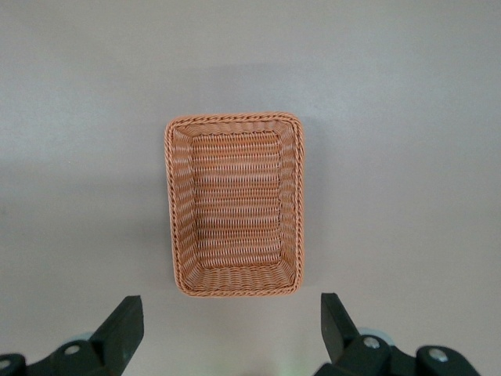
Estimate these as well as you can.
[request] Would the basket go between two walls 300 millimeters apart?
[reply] yes
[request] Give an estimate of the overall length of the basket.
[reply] roughly 340 millimeters
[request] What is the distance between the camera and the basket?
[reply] roughly 599 millimeters
